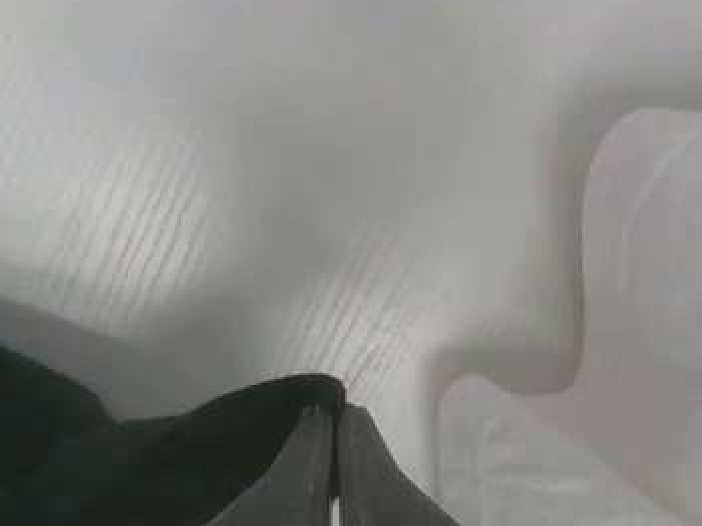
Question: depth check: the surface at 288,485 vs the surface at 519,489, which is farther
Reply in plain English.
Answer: Checking the surface at 288,485 against the surface at 519,489, the farther from the camera turns out to be the surface at 519,489.

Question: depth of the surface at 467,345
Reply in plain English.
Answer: Looking through the camera, the surface at 467,345 is about 29.1 cm away.

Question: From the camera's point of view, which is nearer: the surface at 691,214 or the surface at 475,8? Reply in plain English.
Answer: Comparing the surface at 691,214 with the surface at 475,8, the nearer to the camera is the surface at 691,214.

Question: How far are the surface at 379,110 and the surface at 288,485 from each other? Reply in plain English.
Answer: The straight-line distance between the surface at 379,110 and the surface at 288,485 is 19.4 cm.

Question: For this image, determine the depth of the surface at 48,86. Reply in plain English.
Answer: Seen from the camera, the surface at 48,86 lies at a depth of 26.3 cm.

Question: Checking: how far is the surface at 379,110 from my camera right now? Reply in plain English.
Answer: Relative to the camera, the surface at 379,110 sits at a depth of 27.7 cm.

